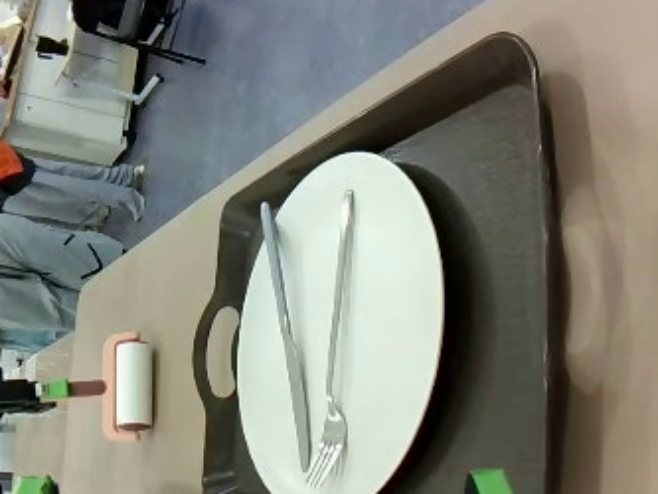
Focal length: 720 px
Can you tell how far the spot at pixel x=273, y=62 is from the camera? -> 284 cm
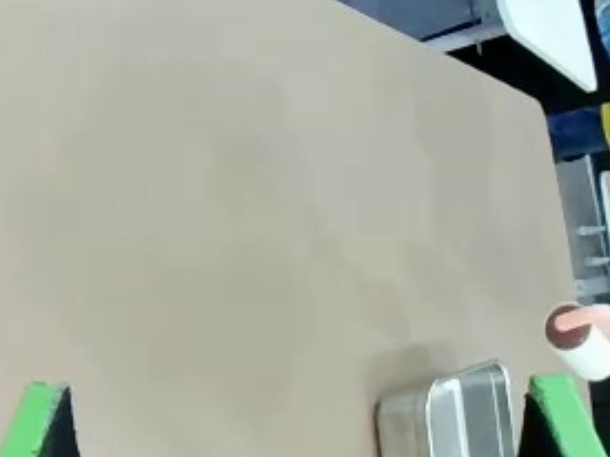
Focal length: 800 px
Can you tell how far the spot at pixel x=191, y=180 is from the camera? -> 52 cm
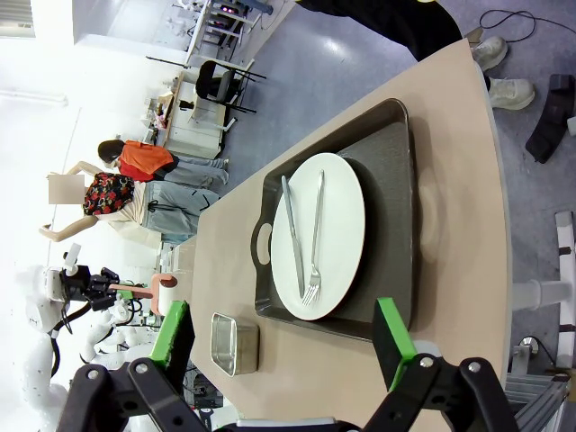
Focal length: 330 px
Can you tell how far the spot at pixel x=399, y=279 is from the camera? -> 36 cm
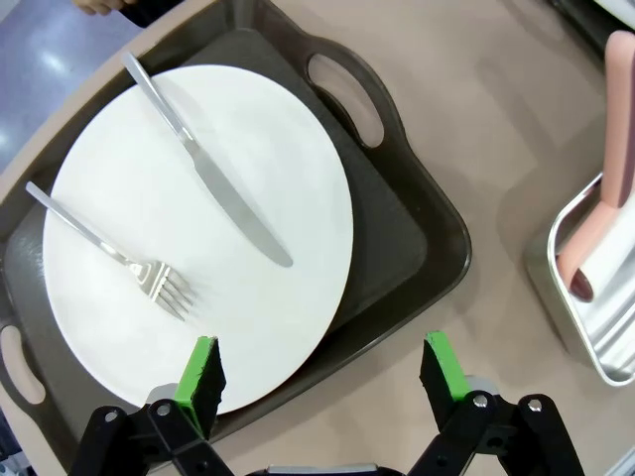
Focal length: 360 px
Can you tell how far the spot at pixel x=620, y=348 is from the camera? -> 20 cm
